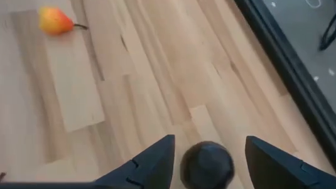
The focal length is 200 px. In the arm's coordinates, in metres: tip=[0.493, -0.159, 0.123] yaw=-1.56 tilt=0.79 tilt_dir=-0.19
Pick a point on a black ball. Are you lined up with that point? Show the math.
Black ball: pixel (207, 169)
Spot straight below the gripper: (186, 166)
Error right in the image ≈ 0.019 m
Error up in the image ≈ -0.004 m
Image right, in the arm's axes = (cos(yaw), sin(yaw)) = (cos(-1.56), sin(-1.56)) = (0.011, -1.000)
Image up, in the arm's axes = (-sin(yaw), cos(yaw)) = (1.000, 0.011)
Move = error right × image right + error up × image up = 0.019 × (0.011, -1.000) + (-0.004) × (1.000, 0.011) = (-0.004, -0.019) m
Target = tip + move = (0.493, -0.159) + (-0.004, -0.019) = (0.489, -0.178) m
Distance to move = √((-0.004)² + (-0.019)²) = 0.019 m
Lined up (within 0.02 m)? 0.019 < 0.02, so yes
